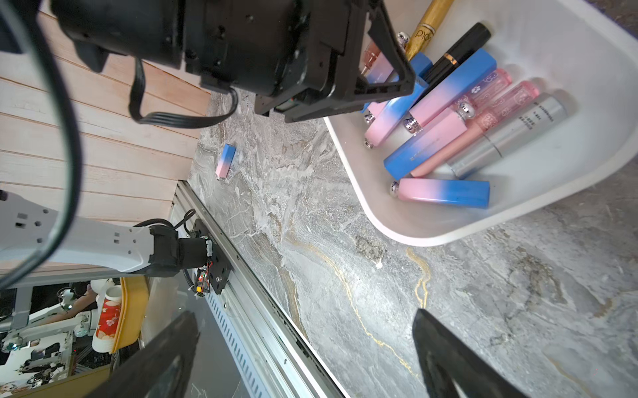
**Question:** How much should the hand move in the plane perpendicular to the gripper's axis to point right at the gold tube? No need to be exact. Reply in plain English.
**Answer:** 121 mm to the right and 132 mm up in the gripper frame.

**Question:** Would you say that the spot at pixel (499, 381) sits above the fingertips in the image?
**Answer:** No.

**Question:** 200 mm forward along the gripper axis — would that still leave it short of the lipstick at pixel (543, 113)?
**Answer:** No

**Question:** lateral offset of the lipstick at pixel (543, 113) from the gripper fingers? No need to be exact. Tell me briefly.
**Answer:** Estimate: 172 mm to the right.

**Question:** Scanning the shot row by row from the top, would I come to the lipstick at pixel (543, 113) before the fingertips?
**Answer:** Yes.

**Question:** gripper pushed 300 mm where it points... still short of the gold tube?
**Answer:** No

